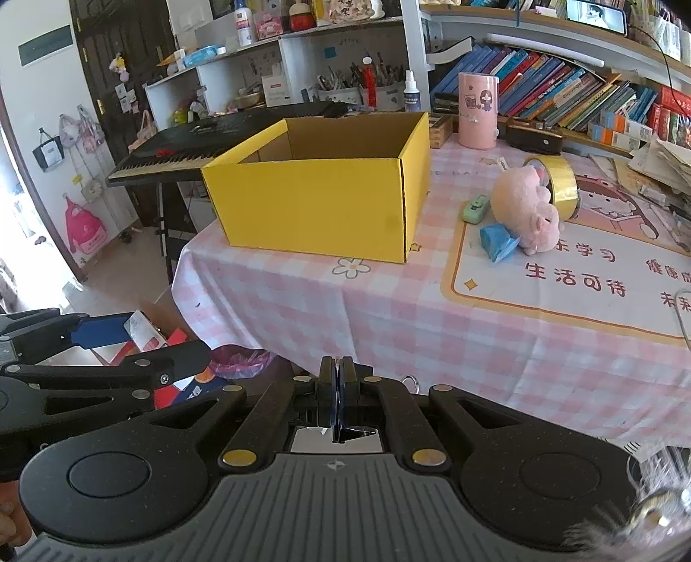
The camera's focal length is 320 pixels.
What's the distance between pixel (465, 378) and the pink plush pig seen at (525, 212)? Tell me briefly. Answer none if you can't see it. Somewhere around 19.5 cm.
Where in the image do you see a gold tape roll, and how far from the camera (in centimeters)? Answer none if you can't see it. (557, 181), 30.7 cm
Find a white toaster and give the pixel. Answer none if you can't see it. none
